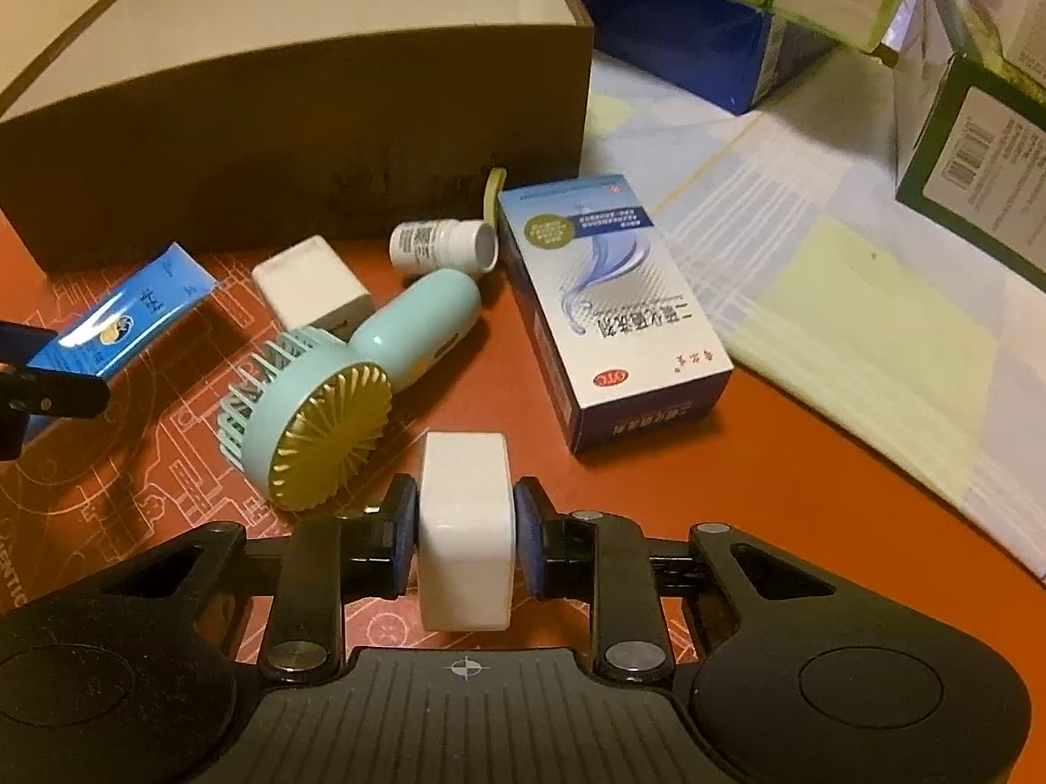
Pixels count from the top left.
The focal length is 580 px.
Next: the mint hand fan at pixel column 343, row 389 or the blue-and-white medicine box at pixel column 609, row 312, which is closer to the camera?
The mint hand fan.
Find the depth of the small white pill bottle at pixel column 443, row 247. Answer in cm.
About 26.1 centimeters.
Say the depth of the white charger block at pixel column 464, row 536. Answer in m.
About 0.117 meters.
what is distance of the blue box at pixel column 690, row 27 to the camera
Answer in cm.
About 34.5 centimeters.
